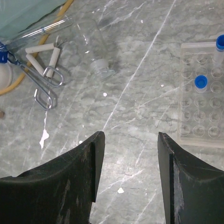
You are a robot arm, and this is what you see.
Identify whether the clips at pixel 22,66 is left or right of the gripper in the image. Left
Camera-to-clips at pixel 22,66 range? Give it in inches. 15.6 inches
